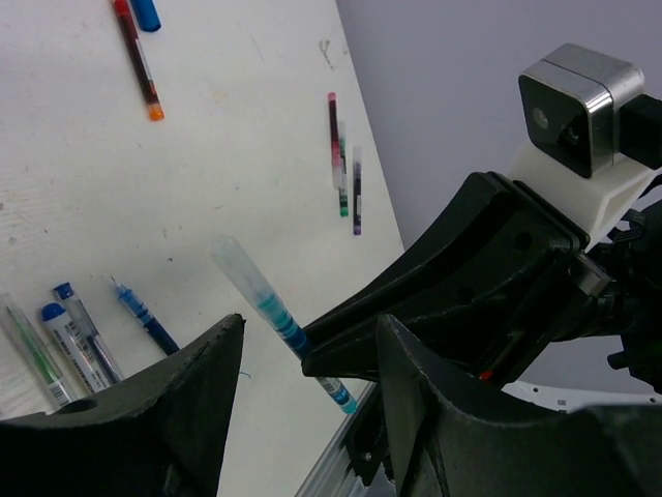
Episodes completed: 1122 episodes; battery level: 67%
[request] Am I, at my fingertips, closer than 700 mm to the red pen at <138, 57>?
[reply] Yes.
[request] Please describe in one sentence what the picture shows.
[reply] A black robotic gripper with a small camera mounted on it holds a blue-banded pen above a white surface on which several other pens are lying, with another pair of dark gripper fingers visible at the bottom edge.
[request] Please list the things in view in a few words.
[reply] Pens, white table, black grippers, small camera, grey background
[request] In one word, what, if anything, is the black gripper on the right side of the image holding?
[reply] Pen
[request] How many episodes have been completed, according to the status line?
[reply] A total of 1122 episodes have been completed.
